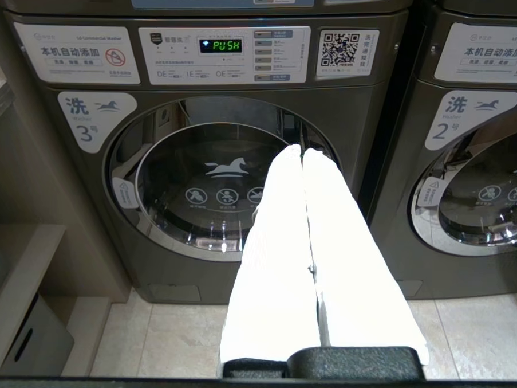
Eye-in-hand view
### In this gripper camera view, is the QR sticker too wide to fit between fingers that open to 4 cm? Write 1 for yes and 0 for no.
1

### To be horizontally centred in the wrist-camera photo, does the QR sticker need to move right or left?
left

